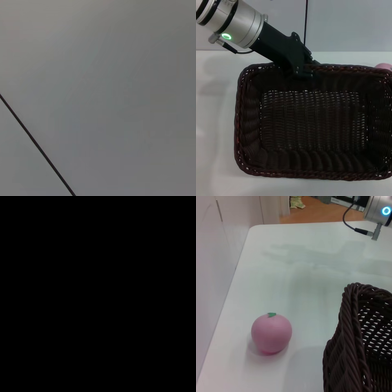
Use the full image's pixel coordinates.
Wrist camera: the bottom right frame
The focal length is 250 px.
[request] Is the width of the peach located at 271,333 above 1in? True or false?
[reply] true
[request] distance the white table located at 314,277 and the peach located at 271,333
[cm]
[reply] I'd say 23.5cm.
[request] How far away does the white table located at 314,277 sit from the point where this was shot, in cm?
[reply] Its depth is about 56.5cm.
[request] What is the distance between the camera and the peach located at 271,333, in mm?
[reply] Maybe 364mm.
